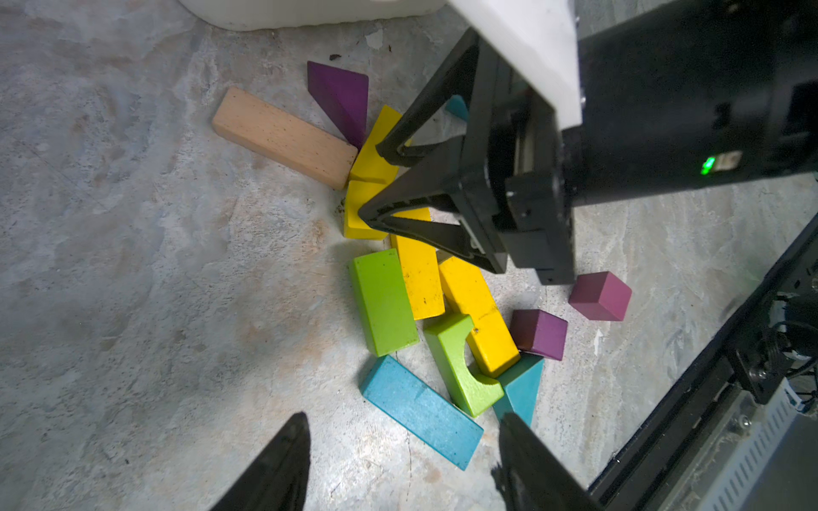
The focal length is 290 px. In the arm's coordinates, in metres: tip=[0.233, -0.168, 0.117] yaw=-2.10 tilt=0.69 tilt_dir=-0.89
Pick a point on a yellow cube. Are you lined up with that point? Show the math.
Yellow cube: pixel (419, 254)
Going straight down, the gripper lands at: (359, 365)
Gap right in the picture: about 0.038 m
Gap up in the picture: about 0.073 m
Picture right, in the arm's axes = (cos(yaw), sin(yaw)) = (cos(-2.10), sin(-2.10)) = (-0.505, -0.863)
Picture up, in the arm's axes = (-sin(yaw), cos(yaw)) = (0.863, -0.505)
Move = gap right * picture right + gap up * picture up = 0.038 * (-0.505, -0.863) + 0.073 * (0.863, -0.505) = (0.044, -0.070) m
Target = tip + move = (0.233, -0.168) + (0.044, -0.070) = (0.277, -0.238) m
Distance to move = sqrt(0.044^2 + (-0.070)^2) = 0.083 m
Lined up (within 0.02 m)? 0.083 >= 0.02, so no
